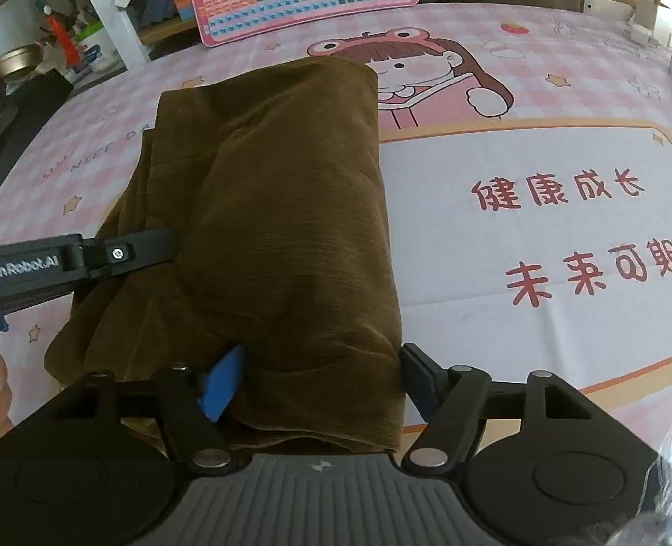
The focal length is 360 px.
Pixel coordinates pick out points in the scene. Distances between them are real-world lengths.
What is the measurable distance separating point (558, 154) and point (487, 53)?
16.9 cm

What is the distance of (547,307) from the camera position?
16.7cm

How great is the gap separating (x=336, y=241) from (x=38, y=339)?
0.25 metres

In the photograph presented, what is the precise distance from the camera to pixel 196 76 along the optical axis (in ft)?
1.28

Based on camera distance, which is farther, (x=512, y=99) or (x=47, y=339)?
(x=512, y=99)

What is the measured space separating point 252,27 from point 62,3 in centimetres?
65.4

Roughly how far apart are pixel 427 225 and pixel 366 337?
10.6 centimetres

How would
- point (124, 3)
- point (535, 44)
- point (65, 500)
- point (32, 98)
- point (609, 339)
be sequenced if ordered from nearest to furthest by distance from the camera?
point (65, 500) → point (609, 339) → point (535, 44) → point (124, 3) → point (32, 98)

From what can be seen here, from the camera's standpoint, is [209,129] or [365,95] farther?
[209,129]

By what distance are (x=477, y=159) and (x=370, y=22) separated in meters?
0.29

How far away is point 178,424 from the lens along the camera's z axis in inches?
2.51

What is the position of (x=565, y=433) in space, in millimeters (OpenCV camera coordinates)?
(46, 32, 59)

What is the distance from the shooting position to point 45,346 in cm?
20.8

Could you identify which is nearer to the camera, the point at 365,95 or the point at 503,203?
the point at 365,95

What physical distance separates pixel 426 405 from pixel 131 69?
0.66 meters

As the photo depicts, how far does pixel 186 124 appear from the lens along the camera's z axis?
0.671 ft

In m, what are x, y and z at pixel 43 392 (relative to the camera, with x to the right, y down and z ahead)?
(-0.201, 0.086, 0.187)

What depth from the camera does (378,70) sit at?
1.029ft

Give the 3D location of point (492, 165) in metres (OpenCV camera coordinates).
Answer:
(0.105, -0.071, 0.224)

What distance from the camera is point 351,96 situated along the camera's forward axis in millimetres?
168

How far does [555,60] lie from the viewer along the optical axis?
294 millimetres

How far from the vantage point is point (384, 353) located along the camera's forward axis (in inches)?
4.74

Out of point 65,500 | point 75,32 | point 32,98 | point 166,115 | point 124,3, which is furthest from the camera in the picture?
point 75,32
